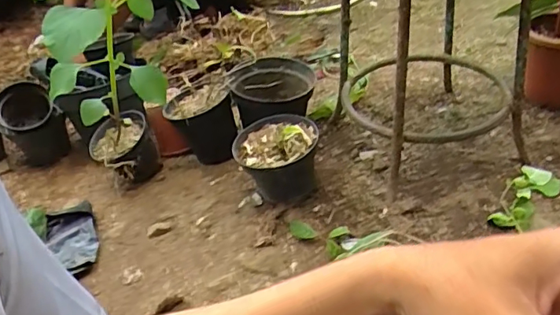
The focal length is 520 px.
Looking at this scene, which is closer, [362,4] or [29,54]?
[29,54]

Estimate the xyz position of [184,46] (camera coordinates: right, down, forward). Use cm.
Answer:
(-24.4, -28.5, 134.0)

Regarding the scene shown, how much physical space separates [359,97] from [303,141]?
31.0 centimetres

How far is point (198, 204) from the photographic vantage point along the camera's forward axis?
968mm

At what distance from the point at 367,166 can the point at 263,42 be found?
0.526m

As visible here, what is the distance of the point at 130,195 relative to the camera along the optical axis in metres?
1.038

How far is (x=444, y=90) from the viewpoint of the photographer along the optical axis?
3.753 ft

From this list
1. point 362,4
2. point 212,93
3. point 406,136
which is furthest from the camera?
point 362,4

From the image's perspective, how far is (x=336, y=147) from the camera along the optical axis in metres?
1.021

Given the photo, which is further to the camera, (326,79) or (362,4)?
(362,4)

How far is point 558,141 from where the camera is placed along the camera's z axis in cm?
97.5

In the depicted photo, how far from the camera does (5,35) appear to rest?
181.3 centimetres

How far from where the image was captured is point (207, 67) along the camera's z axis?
1.303 meters

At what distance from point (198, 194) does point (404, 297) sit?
0.766 meters

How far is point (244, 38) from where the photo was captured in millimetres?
1304

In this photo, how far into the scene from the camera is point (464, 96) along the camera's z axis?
1.117 m

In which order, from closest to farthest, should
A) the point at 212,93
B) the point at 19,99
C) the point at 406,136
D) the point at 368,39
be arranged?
the point at 406,136
the point at 212,93
the point at 19,99
the point at 368,39

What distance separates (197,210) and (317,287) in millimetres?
706

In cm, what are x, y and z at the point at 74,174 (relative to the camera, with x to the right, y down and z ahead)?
(-45.2, 3.7, 115.3)

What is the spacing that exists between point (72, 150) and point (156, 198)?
38.7cm

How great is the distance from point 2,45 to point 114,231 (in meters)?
1.128

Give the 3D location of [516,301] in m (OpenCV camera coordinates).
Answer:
(0.107, 0.065, 0.236)

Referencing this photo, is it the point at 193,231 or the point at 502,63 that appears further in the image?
the point at 502,63
